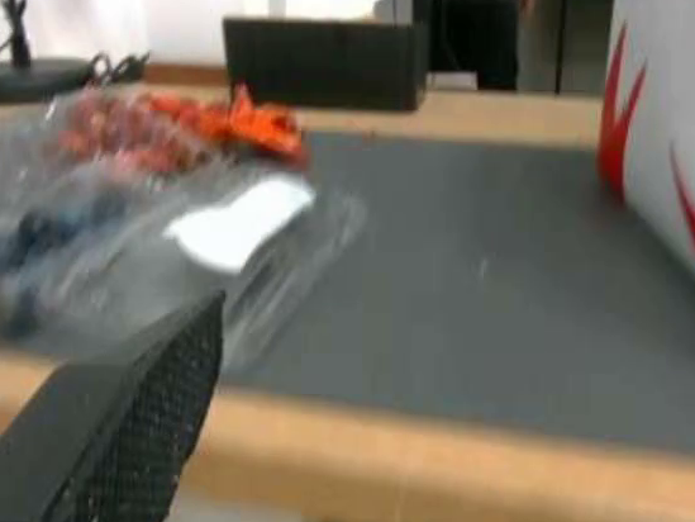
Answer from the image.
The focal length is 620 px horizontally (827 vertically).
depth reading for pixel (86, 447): 0.082 metres
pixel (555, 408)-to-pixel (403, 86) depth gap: 0.474 metres
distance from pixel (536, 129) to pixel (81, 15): 0.729 metres
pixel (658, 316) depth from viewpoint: 0.300 metres
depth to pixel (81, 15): 1.008 metres
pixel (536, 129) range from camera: 0.650 metres
